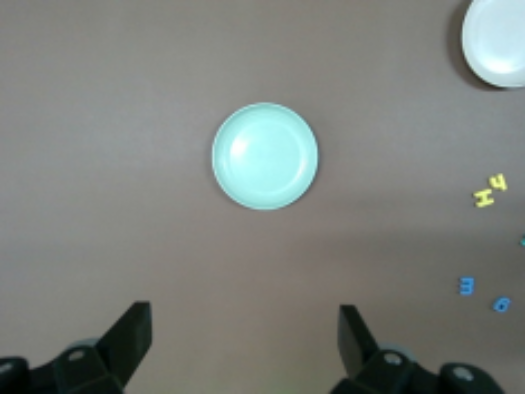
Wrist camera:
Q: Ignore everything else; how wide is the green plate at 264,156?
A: 20.1 cm.
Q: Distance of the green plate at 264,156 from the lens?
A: 62.0 cm.
